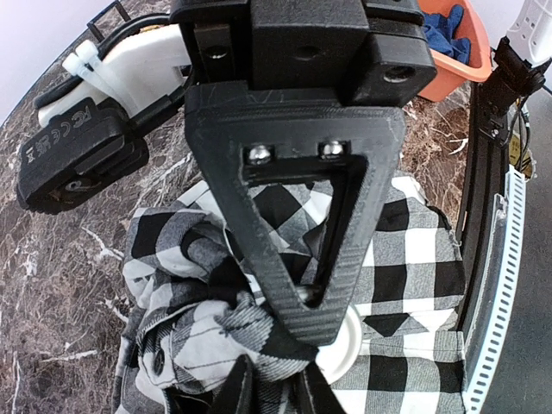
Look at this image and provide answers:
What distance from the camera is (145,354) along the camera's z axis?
0.117 meters

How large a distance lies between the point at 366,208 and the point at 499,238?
1.208 feet

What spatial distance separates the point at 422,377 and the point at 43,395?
0.422 m

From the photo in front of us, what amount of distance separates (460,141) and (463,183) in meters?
0.070

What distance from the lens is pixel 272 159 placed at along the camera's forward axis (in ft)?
0.275

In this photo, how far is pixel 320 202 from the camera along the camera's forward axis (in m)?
0.287

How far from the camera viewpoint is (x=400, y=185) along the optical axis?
12.46 inches

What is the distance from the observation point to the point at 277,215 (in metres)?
0.280

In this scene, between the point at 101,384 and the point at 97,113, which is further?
the point at 101,384

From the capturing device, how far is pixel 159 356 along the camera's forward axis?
11.4 cm

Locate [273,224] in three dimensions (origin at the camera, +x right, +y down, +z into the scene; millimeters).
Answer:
(5, 15, 282)

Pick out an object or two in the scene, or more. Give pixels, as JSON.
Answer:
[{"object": "round white brooch", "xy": [354, 351]}]

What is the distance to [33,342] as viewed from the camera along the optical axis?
0.825ft

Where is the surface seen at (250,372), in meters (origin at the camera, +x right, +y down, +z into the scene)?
(-0.005, 0.048, 0.078)

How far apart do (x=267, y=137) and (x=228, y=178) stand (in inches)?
0.62

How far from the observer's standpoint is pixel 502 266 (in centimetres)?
30.3

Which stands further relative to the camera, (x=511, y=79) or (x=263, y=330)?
(x=511, y=79)

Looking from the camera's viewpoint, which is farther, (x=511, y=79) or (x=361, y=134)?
(x=511, y=79)
